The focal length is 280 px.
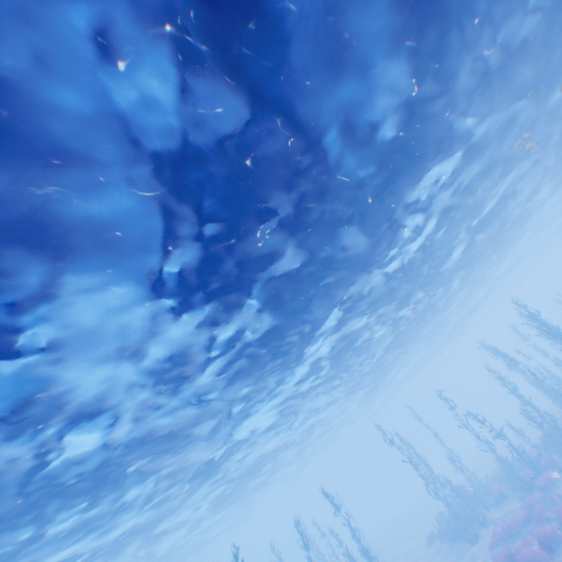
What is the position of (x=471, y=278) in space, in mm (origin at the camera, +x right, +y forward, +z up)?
(19541, 28750, 225)

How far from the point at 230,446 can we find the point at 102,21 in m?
22.0

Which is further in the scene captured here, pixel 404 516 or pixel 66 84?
pixel 404 516

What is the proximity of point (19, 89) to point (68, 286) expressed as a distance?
3.83 m

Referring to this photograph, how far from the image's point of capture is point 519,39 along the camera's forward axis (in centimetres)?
959

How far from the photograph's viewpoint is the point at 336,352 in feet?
64.7

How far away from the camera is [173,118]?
5461mm

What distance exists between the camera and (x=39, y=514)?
38.1ft

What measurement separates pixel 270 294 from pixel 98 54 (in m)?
8.06

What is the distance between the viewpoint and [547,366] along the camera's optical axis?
5406 centimetres

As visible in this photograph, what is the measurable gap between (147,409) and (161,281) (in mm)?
6549

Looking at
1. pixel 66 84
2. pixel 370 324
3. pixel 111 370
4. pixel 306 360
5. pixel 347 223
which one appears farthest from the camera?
pixel 370 324

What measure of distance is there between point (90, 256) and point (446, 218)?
16687 mm

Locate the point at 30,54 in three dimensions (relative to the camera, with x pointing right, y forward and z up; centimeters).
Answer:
(-357, 400, 323)

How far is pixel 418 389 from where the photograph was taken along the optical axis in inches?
3137

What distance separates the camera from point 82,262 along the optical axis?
6.22 metres

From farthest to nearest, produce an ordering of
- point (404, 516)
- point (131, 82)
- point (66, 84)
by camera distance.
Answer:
1. point (404, 516)
2. point (131, 82)
3. point (66, 84)

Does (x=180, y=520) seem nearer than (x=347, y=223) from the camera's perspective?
No

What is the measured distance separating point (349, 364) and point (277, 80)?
21.7 meters

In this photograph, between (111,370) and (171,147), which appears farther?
(111,370)

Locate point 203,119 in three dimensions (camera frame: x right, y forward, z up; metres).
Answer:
(-1.59, 5.76, 3.30)

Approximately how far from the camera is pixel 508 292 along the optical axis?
178ft

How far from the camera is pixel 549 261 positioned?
192 ft
